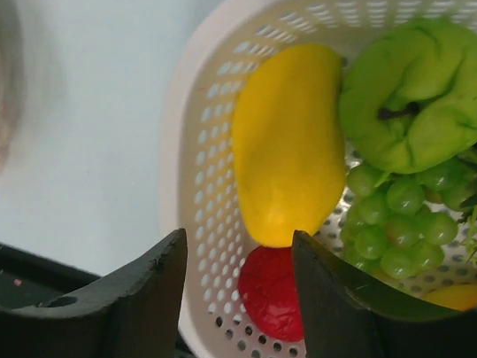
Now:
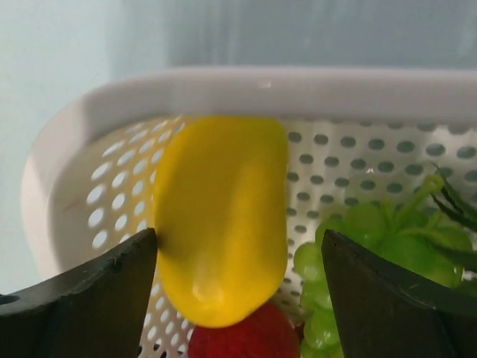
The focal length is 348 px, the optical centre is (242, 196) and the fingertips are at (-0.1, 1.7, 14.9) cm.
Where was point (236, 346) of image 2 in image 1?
[288, 266]
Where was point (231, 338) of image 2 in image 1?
[284, 260]
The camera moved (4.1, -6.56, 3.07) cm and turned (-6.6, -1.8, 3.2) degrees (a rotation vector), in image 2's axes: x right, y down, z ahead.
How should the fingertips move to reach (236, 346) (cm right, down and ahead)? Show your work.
Match in image 1: (288, 266)
Lens distortion: small
Without the rotation = (288, 266) rotated by (6.6, 1.8, -3.2) degrees = (301, 222)
Parallax in y = 222 − 346 = -124 px
Pixels from centre = 222 − 196 = 26 px
Depth = (focal length × move down − pixels from centre × move ahead) ÷ parallax = (348 × (-6.56) − 26 × 3.07) ÷ (-124) = (-2282.88 − 79.82) ÷ (-124) = -2362.7 ÷ (-124) = 19.1 cm
Right of the camera = (x − centre x) × depth ÷ focal length = (236 − 242) × 19.1 ÷ 348 = -0.3 cm
Down from the camera = (y − centre y) × depth ÷ focal length = (346 − 196) × 19.1 ÷ 348 = 8.2 cm
From the fingertips = (right, down, depth) − fingertips = (-0.3, 8.2, 19.1) − (-0.1, 1.7, 14.9) = (-0.2, 6.5, 4.2) cm
Is that point where the fingertips would close? no
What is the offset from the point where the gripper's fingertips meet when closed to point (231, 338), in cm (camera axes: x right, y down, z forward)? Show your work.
Match in image 1: (284, 260)
Lens distortion: small
Without the rotation = (284, 260) rotated by (6.6, 1.8, -3.2) degrees = (297, 217)
Parallax in y = 217 − 338 = -121 px
Pixels from centre = 217 − 196 = 21 px
Depth = (focal length × move down − pixels from centre × move ahead) ÷ parallax = (348 × (-6.56) − 21 × 3.07) ÷ (-121) = (-2282.88 − 64.47) ÷ (-121) = -2347.35 ÷ (-121) = 19.4 cm
Right of the camera = (x − centre x) × depth ÷ focal length = (231 − 242) × 19.4 ÷ 348 = -0.6 cm
Down from the camera = (y − centre y) × depth ÷ focal length = (338 − 196) × 19.4 ÷ 348 = 7.9 cm
From the fingertips = (right, down, depth) − fingertips = (-0.6, 7.9, 19.4) − (-0.1, 1.7, 14.9) = (-0.5, 6.2, 4.5) cm
Is that point where the fingertips would close? no
